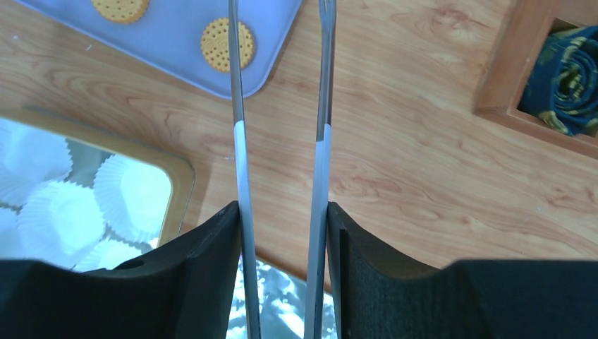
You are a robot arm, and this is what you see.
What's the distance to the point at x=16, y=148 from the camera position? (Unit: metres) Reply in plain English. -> I'd estimate 0.276 m.
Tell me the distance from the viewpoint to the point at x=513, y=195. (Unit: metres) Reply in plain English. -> Depth: 0.325 m.
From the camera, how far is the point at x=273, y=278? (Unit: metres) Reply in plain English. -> It's roughly 0.319 m from the lens.
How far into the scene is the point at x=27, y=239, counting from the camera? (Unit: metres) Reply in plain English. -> Close to 0.282 m.
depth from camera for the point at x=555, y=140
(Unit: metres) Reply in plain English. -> About 0.302 m from the camera.
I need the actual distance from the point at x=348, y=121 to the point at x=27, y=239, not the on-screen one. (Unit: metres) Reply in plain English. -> Roughly 0.325 m in a straight line.
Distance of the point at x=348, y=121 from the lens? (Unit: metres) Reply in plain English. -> Approximately 0.304 m.
